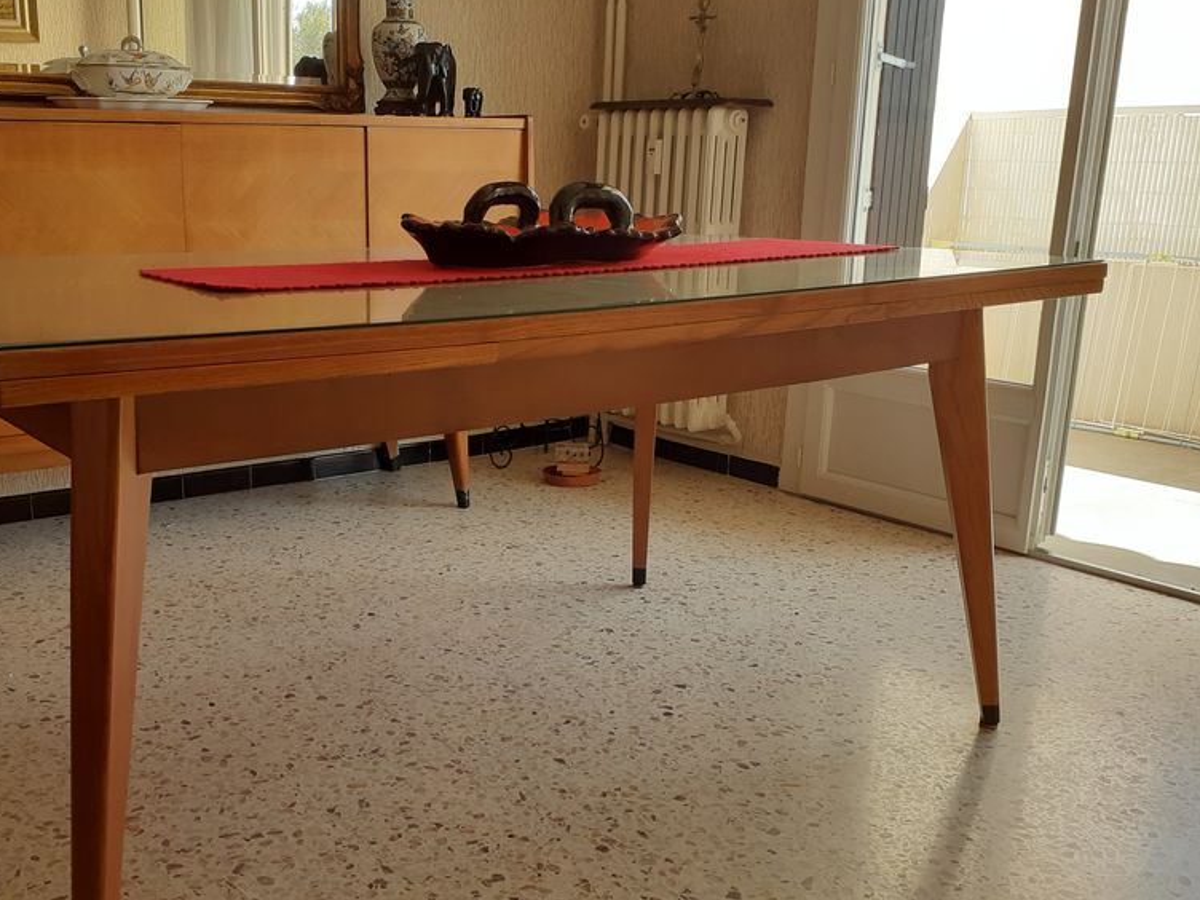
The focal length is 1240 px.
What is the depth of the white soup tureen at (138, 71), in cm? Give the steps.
Edge pixels: (68, 73), (191, 71)
Actual size ≈ 28.2 cm
Size in the image = √((191 − 68)² + (73 − 71)²) = 123 px
Distance = focal length × actual size / size in the image = 1240 × 28.2 / 123 = 284.3 cm
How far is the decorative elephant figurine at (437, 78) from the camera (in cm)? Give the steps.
Edge pixels: (434, 41), (434, 116)
Actual size ≈ 19.2 cm
Size in the image = 116 − 41 = 75 px
Distance = focal length × actual size / size in the image = 1240 × 19.2 / 75 = 317.4 cm
